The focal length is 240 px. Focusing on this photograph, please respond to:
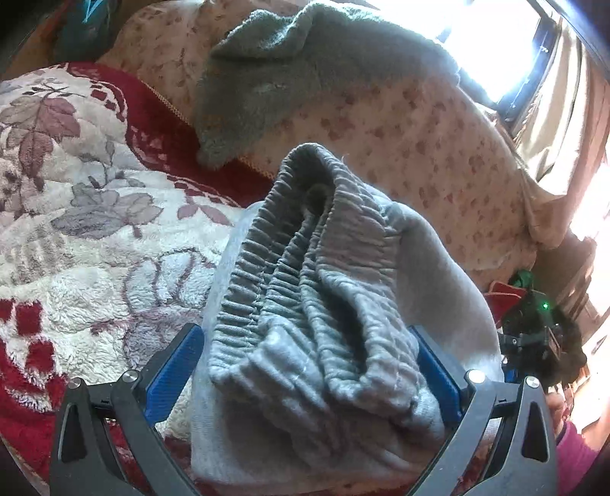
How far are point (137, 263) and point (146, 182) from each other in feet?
0.56

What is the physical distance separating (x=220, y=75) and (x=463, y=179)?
1.988 feet

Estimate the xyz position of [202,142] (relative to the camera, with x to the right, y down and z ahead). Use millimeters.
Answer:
(-166, -189, 330)

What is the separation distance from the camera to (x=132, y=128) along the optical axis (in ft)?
0.85

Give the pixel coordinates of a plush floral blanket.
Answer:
(76, 214)

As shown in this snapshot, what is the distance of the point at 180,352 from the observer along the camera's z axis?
0.08m

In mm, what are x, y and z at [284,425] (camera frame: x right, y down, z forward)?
(-7, 61, 69)

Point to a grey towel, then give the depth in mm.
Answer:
[267, 76], 319 mm

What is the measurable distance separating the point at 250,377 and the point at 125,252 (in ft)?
0.52

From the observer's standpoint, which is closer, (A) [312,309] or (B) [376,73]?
(A) [312,309]

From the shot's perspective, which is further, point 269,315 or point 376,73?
point 376,73

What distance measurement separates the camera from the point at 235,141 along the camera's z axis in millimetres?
342

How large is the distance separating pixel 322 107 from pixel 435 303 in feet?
1.38

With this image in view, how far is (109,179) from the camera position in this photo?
8.54 inches

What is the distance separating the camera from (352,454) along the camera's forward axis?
0.06 metres

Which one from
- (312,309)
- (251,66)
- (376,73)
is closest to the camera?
(312,309)

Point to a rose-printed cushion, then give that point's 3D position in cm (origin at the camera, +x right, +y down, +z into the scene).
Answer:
(400, 134), at (21.0, -26.3, 42.4)

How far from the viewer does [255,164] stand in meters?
0.38

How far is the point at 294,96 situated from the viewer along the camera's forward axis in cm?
34.1

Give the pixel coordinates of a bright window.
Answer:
(492, 42)

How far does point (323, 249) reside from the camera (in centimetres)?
10.0
